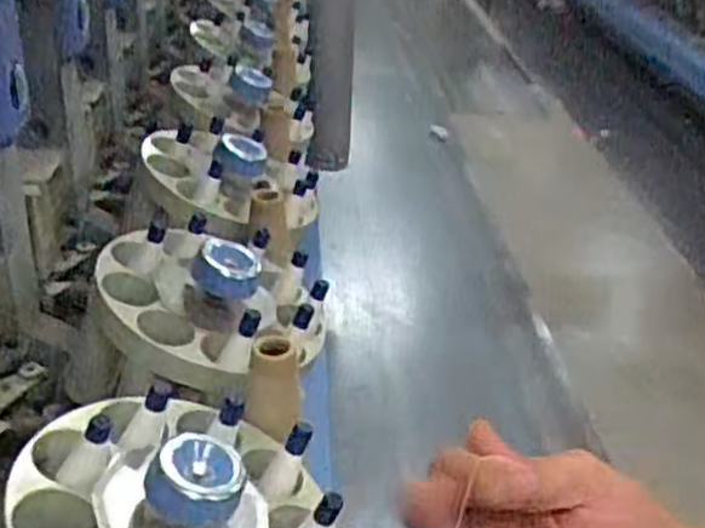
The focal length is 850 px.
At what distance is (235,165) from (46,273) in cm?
32.3

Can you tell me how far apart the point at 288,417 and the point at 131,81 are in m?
0.925

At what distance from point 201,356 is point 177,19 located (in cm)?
100.8

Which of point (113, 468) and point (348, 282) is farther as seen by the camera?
point (348, 282)

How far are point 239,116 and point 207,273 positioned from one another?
1.389 ft

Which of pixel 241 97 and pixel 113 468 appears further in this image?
pixel 241 97

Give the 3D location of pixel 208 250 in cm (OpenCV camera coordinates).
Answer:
(-14.3, -1.4, 86.3)

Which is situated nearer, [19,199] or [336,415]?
[19,199]

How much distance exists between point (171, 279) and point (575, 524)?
621 mm

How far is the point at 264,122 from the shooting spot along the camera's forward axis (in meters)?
1.211

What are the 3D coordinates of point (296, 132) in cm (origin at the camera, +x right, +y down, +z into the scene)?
(-8.6, -20.1, 131.5)

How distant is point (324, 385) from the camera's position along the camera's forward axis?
6.432 feet

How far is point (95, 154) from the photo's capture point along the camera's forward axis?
1.334 m

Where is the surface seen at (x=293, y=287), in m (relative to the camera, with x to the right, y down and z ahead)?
(-0.066, 0.027, 0.961)

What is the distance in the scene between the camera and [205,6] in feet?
5.102

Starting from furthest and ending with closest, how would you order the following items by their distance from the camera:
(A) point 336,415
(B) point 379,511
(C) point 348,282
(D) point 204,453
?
(C) point 348,282, (A) point 336,415, (B) point 379,511, (D) point 204,453

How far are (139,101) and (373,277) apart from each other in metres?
0.974

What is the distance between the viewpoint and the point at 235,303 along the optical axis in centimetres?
87.6

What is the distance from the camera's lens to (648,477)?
6.170ft

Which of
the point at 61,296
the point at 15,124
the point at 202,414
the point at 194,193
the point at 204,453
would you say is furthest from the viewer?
the point at 61,296

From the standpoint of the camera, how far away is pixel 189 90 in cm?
127.0

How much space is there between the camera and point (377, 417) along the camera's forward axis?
204.0 cm

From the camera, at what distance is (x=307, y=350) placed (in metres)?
0.884
